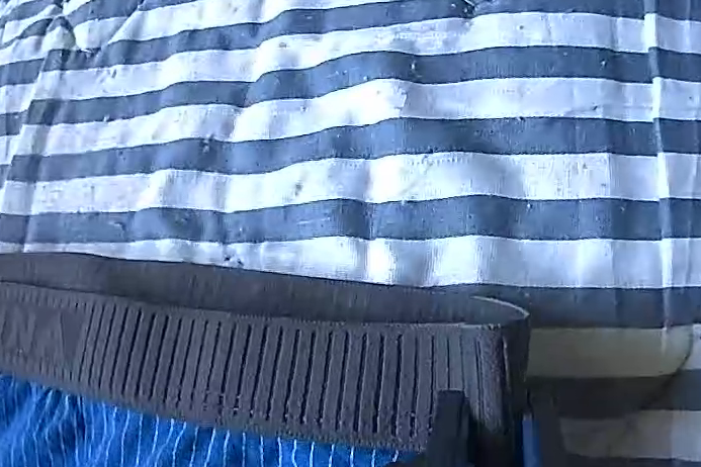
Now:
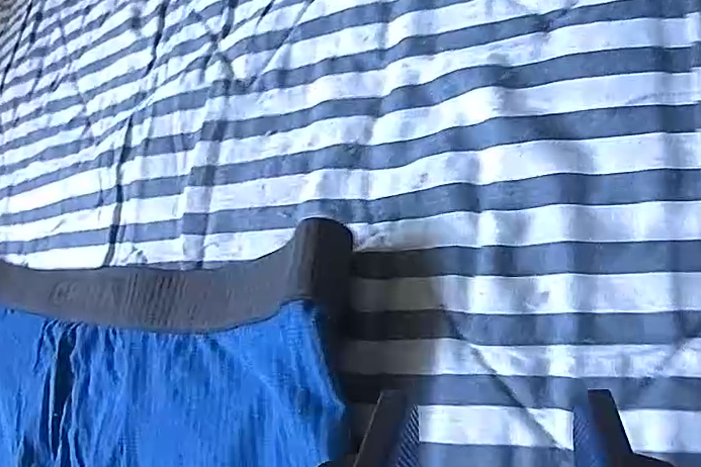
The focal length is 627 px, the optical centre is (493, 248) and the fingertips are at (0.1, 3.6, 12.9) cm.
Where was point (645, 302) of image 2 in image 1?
[584, 364]
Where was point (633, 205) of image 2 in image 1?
[571, 242]
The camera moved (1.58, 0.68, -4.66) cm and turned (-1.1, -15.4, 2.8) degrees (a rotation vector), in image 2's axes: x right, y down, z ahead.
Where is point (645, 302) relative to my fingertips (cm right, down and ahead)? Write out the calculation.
Same point in image 1: (584, 364)
Lens distortion: small
Without the rotation = (584, 364) rotated by (1.1, 15.4, -2.8) degrees = (773, 351)
Disparity in x = 773 - 645 = 128 px
Pixels from centre = 773 - 493 = 280 px
Depth = (focal length * move right - pixels from centre * move ahead) / disparity = (627 * 1.58 - 280 * (-4.66)) / 128 = (990.66 - (-1304.8)) / 128 = 2295.46 / 128 = 17.9 cm
Right of the camera: about 4.5 cm
Down from the camera: about 1.6 cm
Offset = (right, down, depth) - fingertips = (4.5, 1.6, 17.9) - (0.1, 3.6, 12.9) = (4.4, -2.0, 5.0) cm
Would the fingertips close on that exact spot? no
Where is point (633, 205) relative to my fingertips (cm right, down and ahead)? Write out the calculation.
Same point in image 1: (571, 242)
Lens distortion: small
Without the rotation = (571, 242) rotated by (1.1, 15.4, -2.8) degrees = (752, 221)
Disparity in x = 752 - 633 = 119 px
Pixels from centre = 752 - 493 = 259 px
Depth = (focal length * move right - pixels from centre * move ahead) / disparity = (627 * 1.58 - 259 * (-4.66)) / 119 = (990.66 - (-1206.94)) / 119 = 2197.6 / 119 = 18.5 cm
Right of the camera = (x - centre x) * depth / focal length = (633 - 493) * 18.5 / 627 = 4.1 cm
Down from the camera = (y - centre y) * depth / focal length = (205 - 248) * 18.5 / 627 = -1.3 cm
Offset = (right, down, depth) - fingertips = (4.1, -1.3, 18.5) - (0.1, 3.6, 12.9) = (4.0, -4.9, 5.6) cm
Would the fingertips close on that exact spot? no
